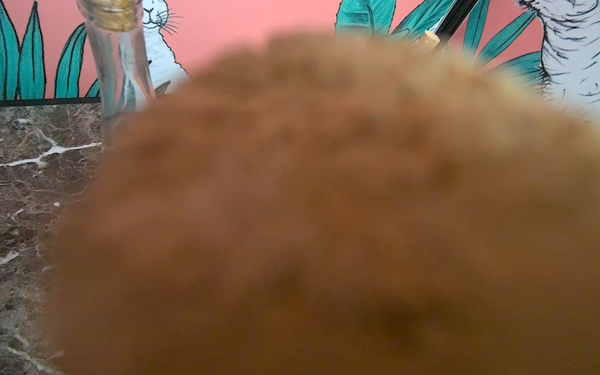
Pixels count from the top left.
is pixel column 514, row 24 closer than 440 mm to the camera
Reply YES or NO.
NO.

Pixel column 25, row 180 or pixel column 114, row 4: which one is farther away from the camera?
pixel column 25, row 180

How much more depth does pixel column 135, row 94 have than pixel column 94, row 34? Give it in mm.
34

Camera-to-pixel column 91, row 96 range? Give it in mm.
510

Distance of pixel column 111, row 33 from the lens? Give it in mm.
152

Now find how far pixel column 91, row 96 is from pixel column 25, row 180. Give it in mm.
184

